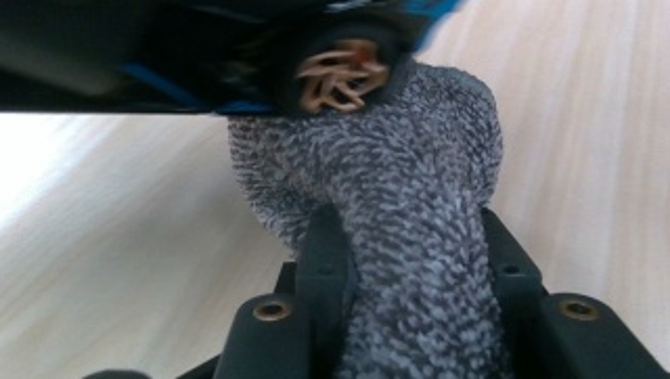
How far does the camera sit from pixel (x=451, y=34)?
Approximately 230 millimeters.
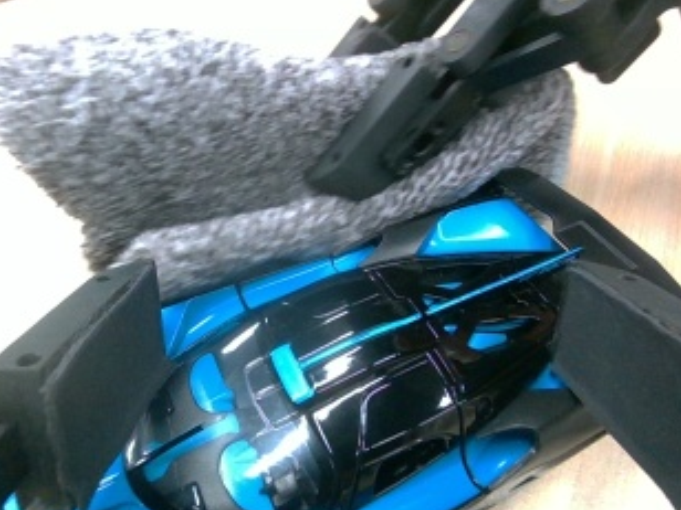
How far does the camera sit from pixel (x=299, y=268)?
Approximately 116 millimeters.
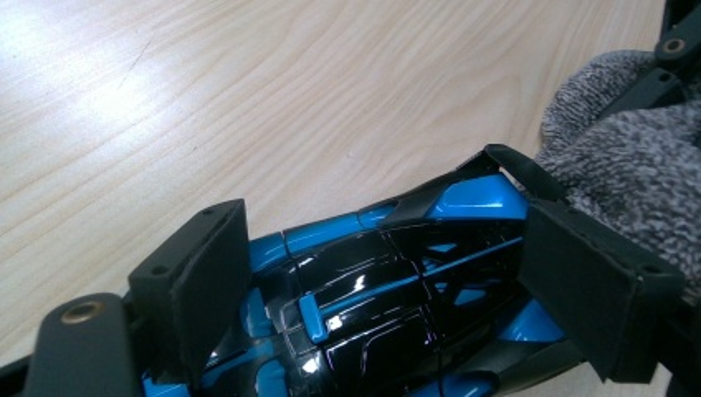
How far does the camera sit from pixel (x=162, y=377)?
Approximately 63 millimeters.
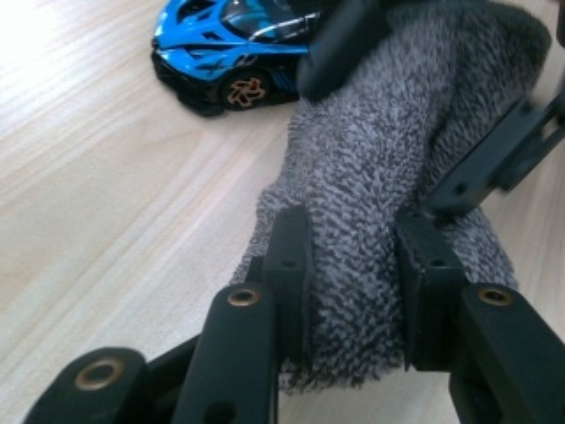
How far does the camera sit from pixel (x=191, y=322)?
Approximately 132 millimeters.
